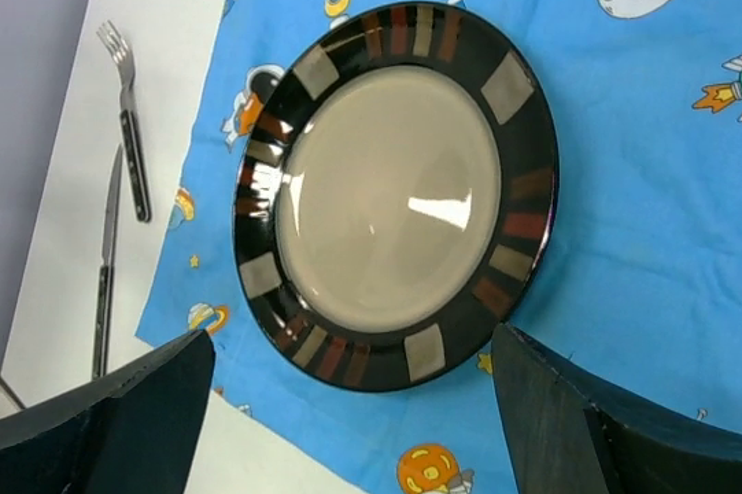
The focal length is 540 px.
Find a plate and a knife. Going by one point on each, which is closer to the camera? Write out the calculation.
Plate: at (397, 203), depth ≈ 31.8 cm
Knife: at (110, 233), depth ≈ 52.3 cm
Depths: 31.8 < 52.3
Answer: plate
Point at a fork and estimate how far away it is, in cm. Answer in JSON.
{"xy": [115, 44], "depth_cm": 55.3}
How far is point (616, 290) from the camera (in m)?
0.249
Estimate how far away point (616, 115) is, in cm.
25.6
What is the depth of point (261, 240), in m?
0.370
